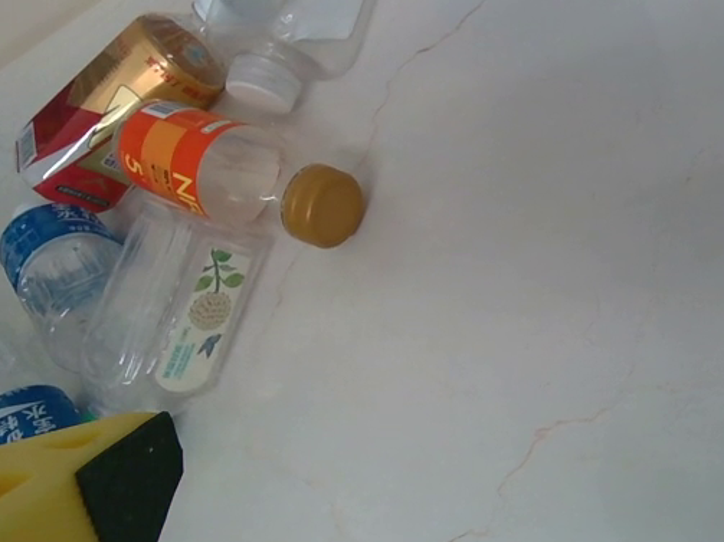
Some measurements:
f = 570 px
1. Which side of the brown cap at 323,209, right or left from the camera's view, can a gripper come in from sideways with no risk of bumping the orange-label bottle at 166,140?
right
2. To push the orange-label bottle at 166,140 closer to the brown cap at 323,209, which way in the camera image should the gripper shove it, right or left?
right
